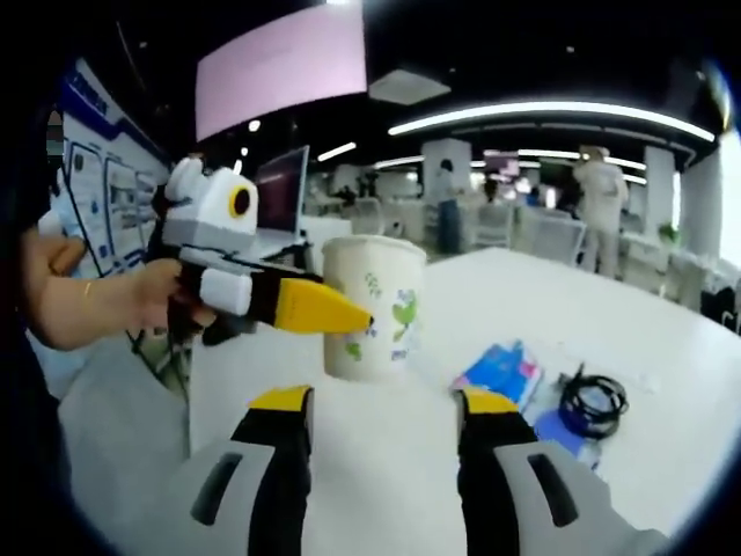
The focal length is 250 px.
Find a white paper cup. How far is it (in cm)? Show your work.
Pixel: (376, 271)
Edges: (374, 236), (374, 380)
Size in pixels = 380 - 236 = 144 px
Physical size ~ 8.0 cm
Distance from the camera = focal length * physical size / size in pixels = 250 * 8.0 / 144 = 13.9 cm
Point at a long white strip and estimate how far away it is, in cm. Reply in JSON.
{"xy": [490, 110], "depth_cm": 306.1}
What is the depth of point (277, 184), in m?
0.619
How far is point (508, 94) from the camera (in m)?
2.638
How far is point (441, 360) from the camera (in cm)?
36.9
